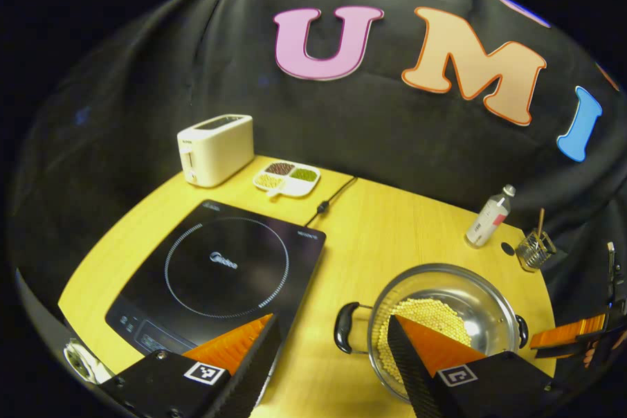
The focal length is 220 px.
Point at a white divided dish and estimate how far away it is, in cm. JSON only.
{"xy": [286, 178], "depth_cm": 55.8}
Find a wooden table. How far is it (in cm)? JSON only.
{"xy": [370, 236], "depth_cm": 45.6}
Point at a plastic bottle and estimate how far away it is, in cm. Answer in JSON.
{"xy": [489, 216], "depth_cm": 39.9}
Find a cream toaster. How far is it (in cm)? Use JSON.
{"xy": [214, 149], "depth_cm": 44.9}
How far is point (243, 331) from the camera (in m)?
0.11
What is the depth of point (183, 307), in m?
0.22
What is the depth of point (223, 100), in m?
0.55
